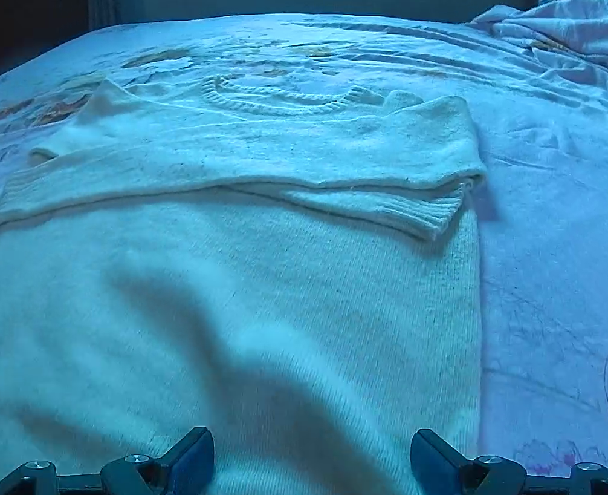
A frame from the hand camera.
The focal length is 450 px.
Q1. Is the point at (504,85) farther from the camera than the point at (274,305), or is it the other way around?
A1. point at (504,85)

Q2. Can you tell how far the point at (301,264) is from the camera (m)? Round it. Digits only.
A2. 0.23

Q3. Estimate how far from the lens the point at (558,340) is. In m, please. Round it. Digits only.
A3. 0.18

